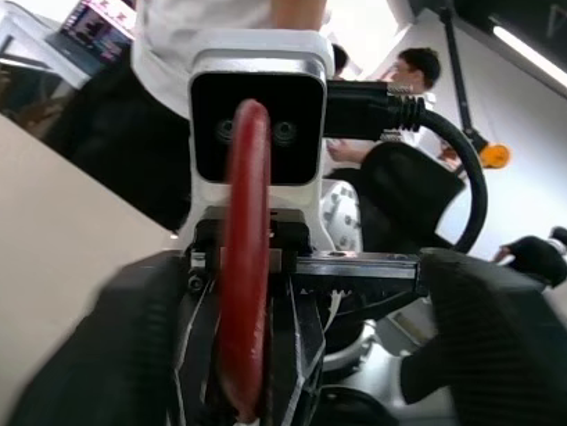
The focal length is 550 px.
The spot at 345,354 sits 313 millimeters from the camera.
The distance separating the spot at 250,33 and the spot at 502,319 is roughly 115 millimeters.
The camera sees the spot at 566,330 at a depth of 72 millimeters.
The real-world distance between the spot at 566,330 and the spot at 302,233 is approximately 102 millimeters.
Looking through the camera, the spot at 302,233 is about 169 millimeters away.
